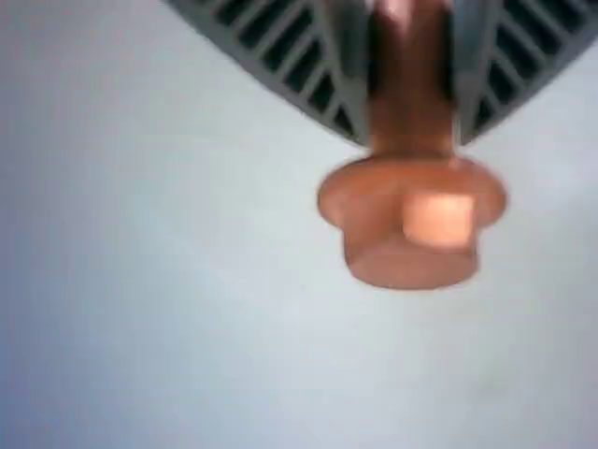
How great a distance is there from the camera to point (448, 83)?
0.077m

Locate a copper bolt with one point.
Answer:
(411,220)
